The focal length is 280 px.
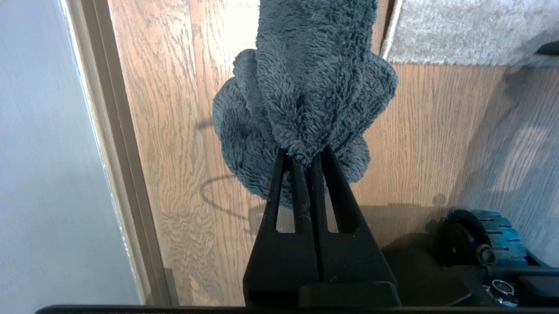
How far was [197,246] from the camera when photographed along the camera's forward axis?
62.4 centimetres

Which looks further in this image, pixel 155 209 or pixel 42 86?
pixel 155 209

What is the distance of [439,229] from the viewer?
23.47 inches

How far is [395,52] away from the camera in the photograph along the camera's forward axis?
0.46 metres

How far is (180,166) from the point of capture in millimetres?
543

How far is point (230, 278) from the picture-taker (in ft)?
2.17

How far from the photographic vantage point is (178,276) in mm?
663

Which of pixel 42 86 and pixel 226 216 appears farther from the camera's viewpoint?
pixel 226 216

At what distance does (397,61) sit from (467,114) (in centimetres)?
16.3

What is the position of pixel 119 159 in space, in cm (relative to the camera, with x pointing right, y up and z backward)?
(-27.0, 0.1, -47.6)

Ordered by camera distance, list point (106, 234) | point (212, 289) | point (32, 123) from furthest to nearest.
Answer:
point (212, 289) > point (106, 234) > point (32, 123)

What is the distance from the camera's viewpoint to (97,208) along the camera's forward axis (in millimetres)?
451

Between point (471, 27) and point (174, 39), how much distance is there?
0.46 metres

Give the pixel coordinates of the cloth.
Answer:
(301, 87)

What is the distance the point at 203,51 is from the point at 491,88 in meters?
0.48

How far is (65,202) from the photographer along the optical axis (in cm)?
39.1

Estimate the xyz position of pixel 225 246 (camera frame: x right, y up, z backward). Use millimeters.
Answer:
(-122, -187, -622)

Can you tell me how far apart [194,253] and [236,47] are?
17.49 inches
